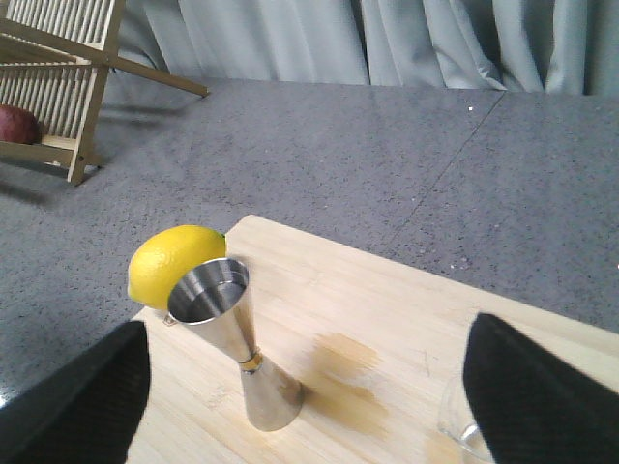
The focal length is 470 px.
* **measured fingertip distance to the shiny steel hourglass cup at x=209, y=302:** 16.3 cm
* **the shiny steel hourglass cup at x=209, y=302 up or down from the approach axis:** down
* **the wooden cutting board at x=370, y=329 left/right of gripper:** right
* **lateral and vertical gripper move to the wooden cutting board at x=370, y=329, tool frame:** 4.5 cm to the right / 12.6 cm down
